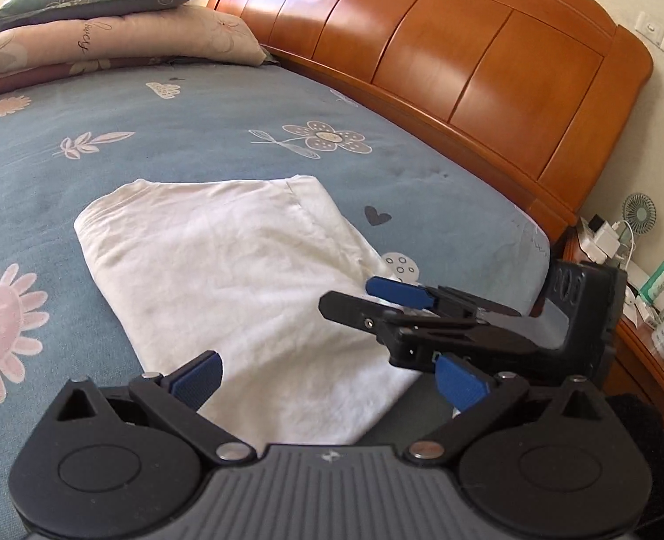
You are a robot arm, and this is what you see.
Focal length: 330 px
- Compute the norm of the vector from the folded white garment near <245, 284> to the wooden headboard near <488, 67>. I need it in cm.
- 74.6 centimetres
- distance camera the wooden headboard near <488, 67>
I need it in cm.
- 59.9 centimetres
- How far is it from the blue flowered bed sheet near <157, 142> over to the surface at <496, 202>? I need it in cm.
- 60.5 centimetres
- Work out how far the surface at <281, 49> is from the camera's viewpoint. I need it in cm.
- 96.1 centimetres
